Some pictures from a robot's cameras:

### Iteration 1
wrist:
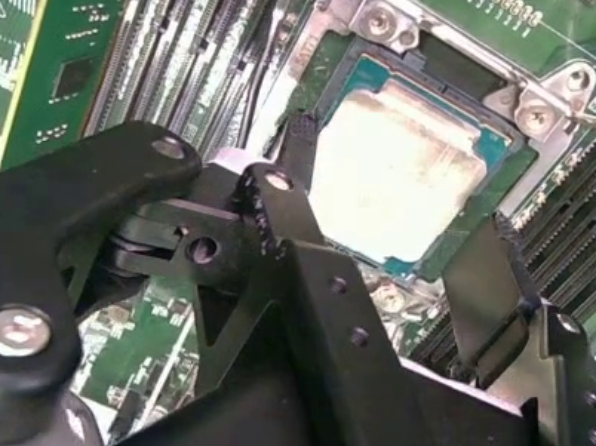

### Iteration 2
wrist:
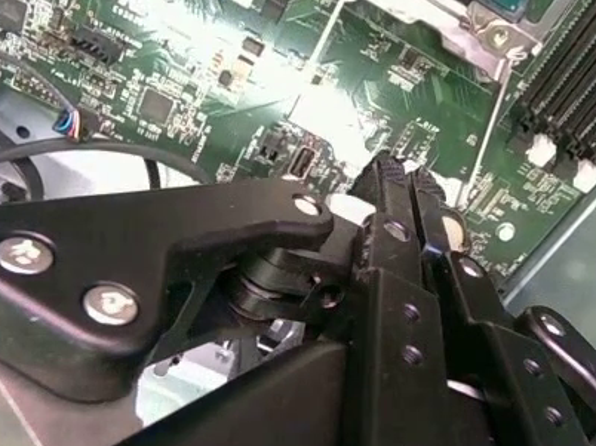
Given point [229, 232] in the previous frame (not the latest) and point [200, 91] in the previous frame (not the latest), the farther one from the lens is point [200, 91] in the previous frame (not the latest).
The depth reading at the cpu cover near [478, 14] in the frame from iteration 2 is 0.191 m.
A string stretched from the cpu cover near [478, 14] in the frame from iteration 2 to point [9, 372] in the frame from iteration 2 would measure 0.176 m.
